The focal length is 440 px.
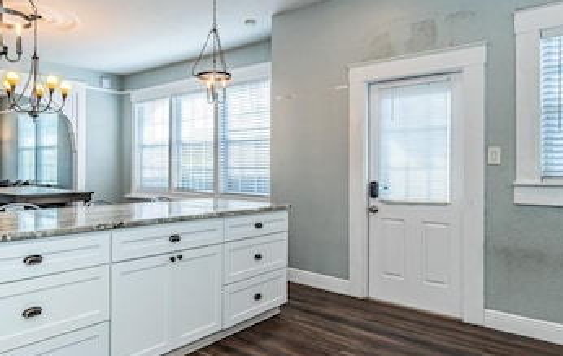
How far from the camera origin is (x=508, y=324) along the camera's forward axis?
11.0 ft

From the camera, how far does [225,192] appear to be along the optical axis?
19.1ft

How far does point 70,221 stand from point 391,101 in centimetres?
292

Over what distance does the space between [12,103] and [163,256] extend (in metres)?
2.78

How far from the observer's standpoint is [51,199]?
486cm

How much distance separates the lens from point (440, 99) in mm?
3804

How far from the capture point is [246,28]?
5.15 meters

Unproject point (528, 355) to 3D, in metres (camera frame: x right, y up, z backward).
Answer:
(1.54, -1.13, -2.92)

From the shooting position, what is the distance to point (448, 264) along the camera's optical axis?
3668 mm

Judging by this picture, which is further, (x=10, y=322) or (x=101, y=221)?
(x=101, y=221)

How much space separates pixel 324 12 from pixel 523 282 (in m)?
2.88

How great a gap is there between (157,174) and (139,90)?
4.67 feet

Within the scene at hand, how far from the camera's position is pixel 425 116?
387 cm

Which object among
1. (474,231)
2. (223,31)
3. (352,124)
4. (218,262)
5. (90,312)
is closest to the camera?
(90,312)

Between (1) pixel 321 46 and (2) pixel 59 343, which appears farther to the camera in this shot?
(1) pixel 321 46

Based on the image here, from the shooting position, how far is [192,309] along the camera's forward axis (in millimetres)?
2619

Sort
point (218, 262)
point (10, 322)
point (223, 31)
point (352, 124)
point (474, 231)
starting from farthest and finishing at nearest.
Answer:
point (223, 31) > point (352, 124) > point (474, 231) > point (218, 262) > point (10, 322)

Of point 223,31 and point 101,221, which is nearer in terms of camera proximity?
point 101,221

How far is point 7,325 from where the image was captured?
5.54ft

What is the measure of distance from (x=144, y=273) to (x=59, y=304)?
496mm

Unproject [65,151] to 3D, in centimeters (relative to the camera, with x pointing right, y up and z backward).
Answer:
(-405, 48, -794)

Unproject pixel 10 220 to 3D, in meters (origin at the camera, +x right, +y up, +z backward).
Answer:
(-1.36, -0.21, -2.07)

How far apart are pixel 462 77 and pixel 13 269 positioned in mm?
3336
